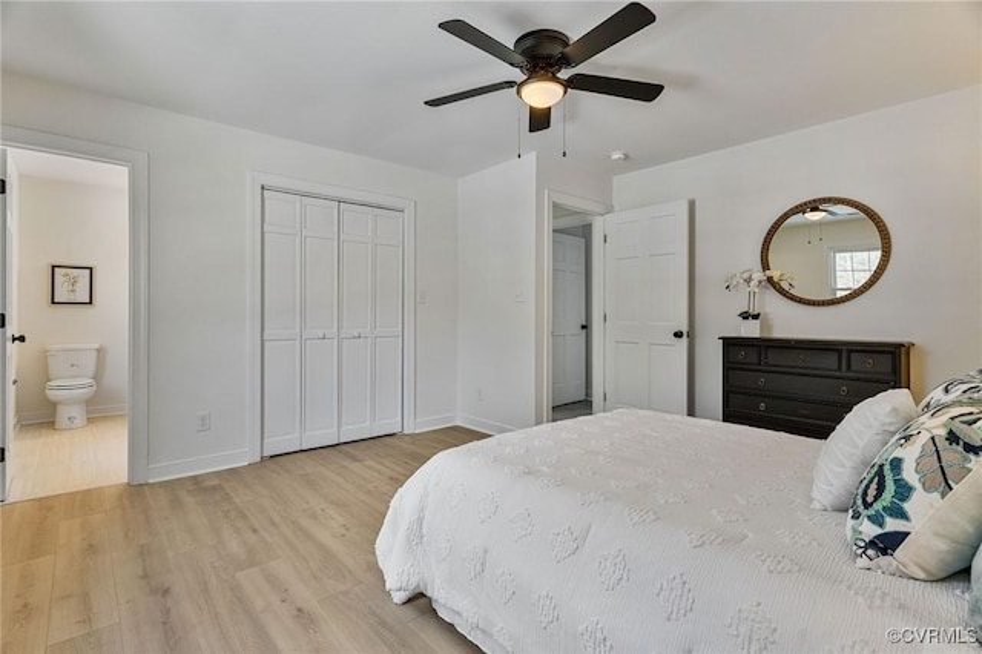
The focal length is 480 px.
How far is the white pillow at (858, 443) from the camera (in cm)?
128.2
